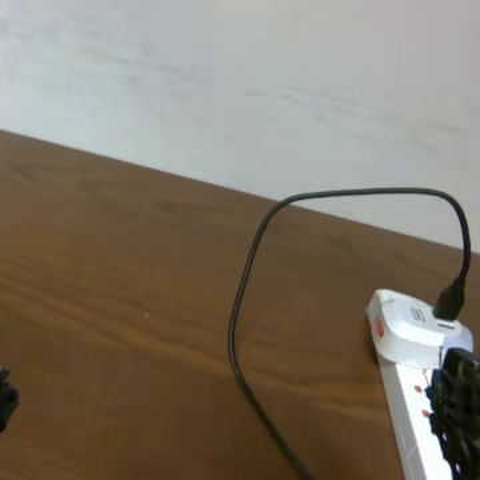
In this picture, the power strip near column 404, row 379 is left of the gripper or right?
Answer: The answer is right.
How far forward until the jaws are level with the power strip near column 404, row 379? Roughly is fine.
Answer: Still 7 inches.
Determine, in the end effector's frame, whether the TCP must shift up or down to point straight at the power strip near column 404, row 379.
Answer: The gripper should go down.
